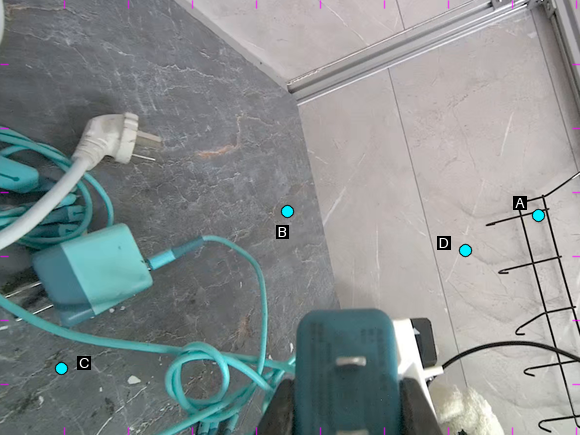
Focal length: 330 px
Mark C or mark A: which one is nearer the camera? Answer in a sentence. The nearer one is mark C.
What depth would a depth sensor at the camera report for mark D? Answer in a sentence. I'd estimate 538 millimetres.
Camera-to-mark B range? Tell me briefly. About 496 millimetres.
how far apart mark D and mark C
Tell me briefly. Close to 546 millimetres.
